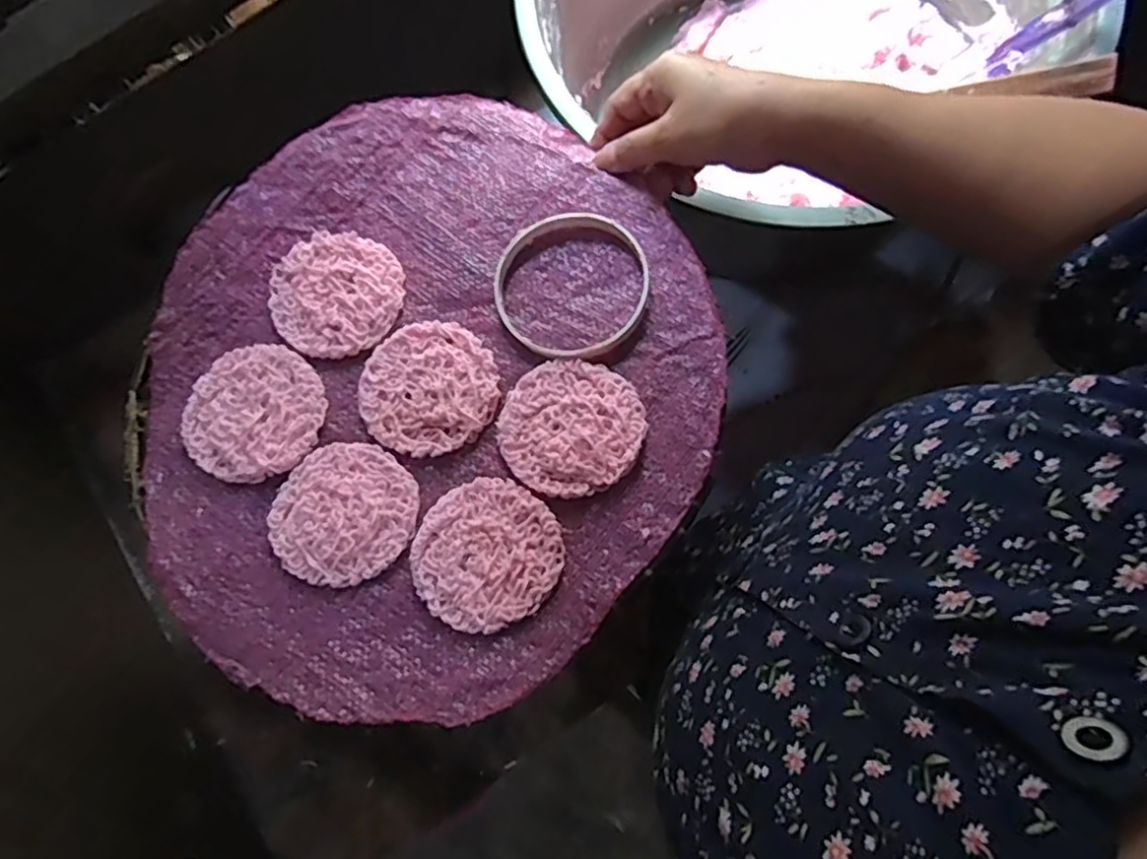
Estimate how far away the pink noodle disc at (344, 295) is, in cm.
41.3
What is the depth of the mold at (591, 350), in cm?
40.0
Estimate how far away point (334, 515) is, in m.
0.378
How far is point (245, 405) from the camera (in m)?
0.396
